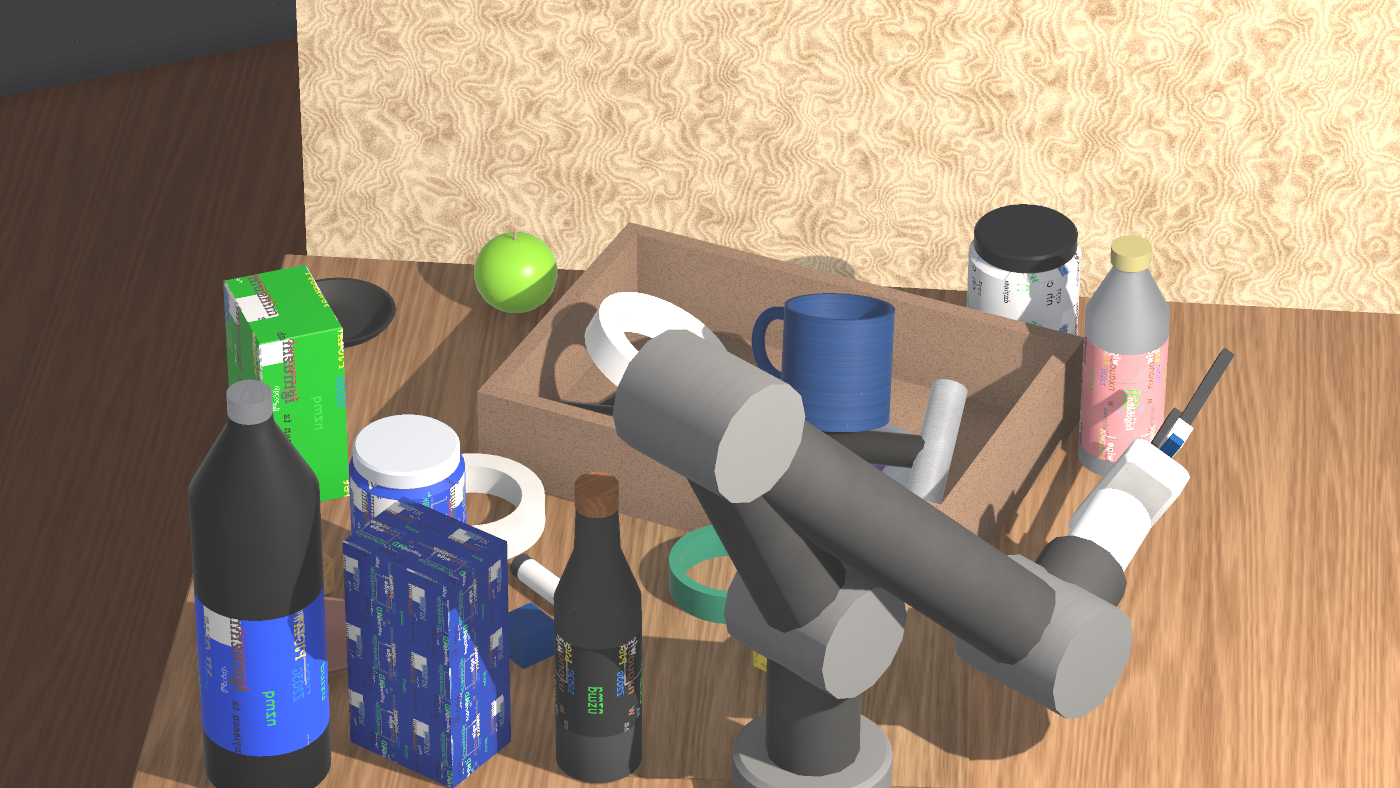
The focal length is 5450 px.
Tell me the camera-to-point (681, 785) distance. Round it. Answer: Around 12 ft
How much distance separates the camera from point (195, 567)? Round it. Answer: Around 12 ft
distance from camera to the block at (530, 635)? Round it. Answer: Around 13 ft
